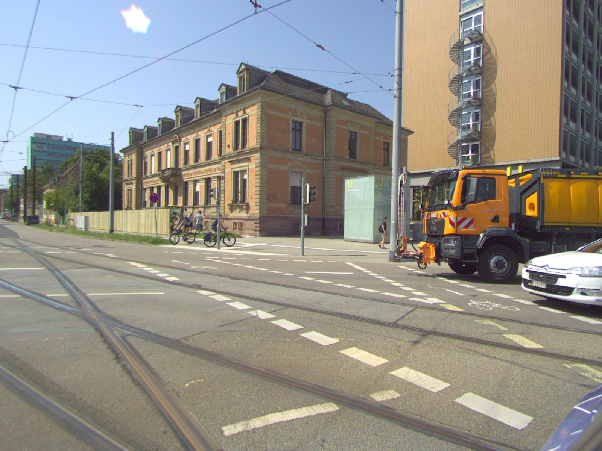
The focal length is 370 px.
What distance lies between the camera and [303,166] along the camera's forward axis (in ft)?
102

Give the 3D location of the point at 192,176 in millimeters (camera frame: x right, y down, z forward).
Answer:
(-11426, -4922, 38788)

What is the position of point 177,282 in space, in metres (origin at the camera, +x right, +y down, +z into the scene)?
(-2.74, 1.23, 8.21)

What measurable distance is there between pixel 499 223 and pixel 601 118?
52986 mm

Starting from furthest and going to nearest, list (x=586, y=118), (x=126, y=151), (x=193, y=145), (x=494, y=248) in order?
(x=126, y=151) → (x=586, y=118) → (x=193, y=145) → (x=494, y=248)

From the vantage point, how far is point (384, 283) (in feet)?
29.8

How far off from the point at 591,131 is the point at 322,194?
36927mm

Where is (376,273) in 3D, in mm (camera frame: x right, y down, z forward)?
(2251, 1375, 11332)

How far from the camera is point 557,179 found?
33.8 ft

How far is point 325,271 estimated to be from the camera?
1120cm

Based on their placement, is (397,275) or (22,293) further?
(397,275)

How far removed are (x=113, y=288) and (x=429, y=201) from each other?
949 centimetres

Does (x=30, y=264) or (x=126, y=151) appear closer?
(x=30, y=264)

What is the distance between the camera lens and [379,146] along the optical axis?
1492 inches

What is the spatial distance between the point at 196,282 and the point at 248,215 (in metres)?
20.9

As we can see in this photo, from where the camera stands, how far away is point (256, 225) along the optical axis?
28560 millimetres

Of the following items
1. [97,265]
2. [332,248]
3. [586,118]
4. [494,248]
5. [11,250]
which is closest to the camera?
[494,248]

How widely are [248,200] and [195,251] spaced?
1249 cm

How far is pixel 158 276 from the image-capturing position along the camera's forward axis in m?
9.01

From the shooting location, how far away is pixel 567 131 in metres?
39.6

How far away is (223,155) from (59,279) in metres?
24.7

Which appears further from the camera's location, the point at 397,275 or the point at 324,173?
the point at 324,173

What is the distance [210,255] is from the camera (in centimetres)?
1561
